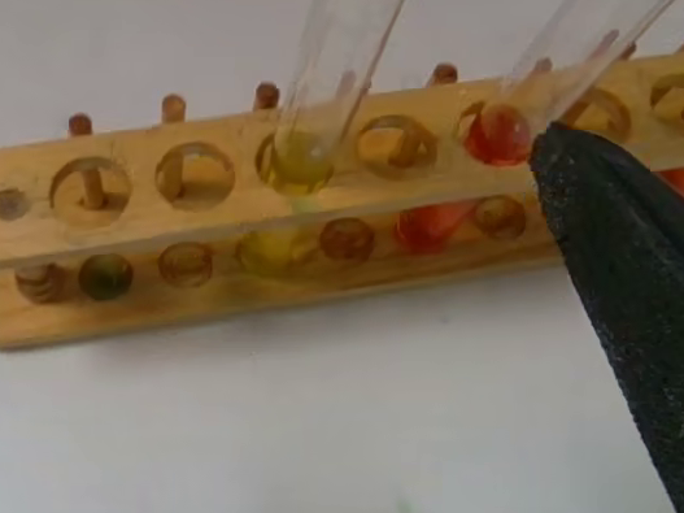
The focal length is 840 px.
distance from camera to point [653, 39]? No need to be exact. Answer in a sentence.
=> As far as I can tell, point [653, 39] is 16 in from the camera.
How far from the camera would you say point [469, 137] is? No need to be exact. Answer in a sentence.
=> Looking through the camera, point [469, 137] is about 10 in away.
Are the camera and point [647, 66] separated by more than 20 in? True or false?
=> false
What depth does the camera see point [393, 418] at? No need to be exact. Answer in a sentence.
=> In this image, the depth of point [393, 418] is roughly 12 in.
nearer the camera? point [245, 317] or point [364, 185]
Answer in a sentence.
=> Between point [245, 317] and point [364, 185], the one more in the foreground is point [364, 185].
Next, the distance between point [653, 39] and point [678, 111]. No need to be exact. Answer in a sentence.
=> The distance from point [653, 39] to point [678, 111] is 5 in.
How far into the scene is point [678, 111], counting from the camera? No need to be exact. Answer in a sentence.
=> Point [678, 111] has a depth from the camera of 11 in.
